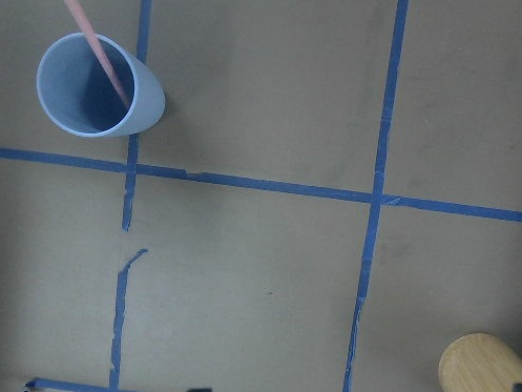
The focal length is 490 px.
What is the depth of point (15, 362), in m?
0.514
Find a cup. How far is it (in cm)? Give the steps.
Pixel: (77, 94)
Opposite edges: (37, 85), (160, 85)
Apparent span = 160 − 37 = 123 px
Physical span ≈ 9.6 cm
Distance from the camera = focal length × physical span / apparent span = 490 × 9.6 / 123 = 38.2 cm
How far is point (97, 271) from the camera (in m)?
0.499
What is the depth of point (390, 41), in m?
0.462
